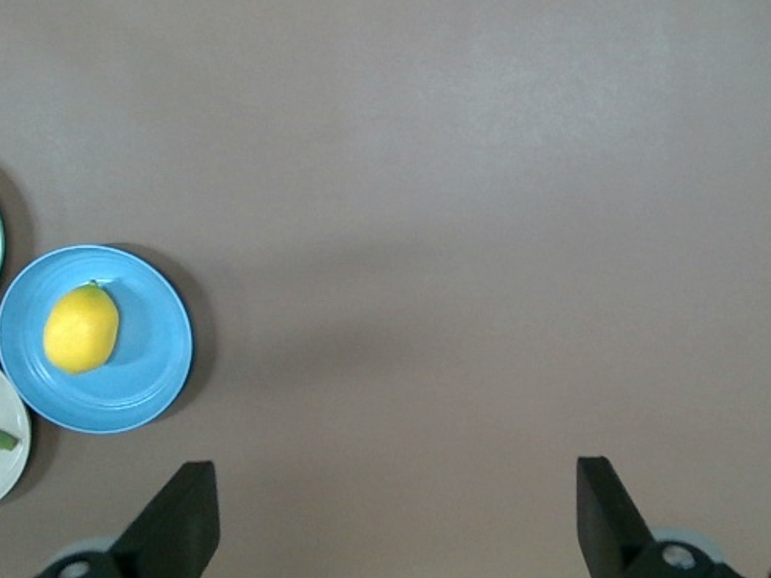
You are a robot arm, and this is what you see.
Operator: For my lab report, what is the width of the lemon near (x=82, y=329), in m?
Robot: 0.078 m
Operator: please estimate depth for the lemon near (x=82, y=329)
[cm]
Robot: 57.9 cm
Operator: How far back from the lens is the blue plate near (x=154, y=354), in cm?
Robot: 63.6 cm
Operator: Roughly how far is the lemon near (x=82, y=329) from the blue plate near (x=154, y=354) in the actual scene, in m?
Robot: 0.078 m
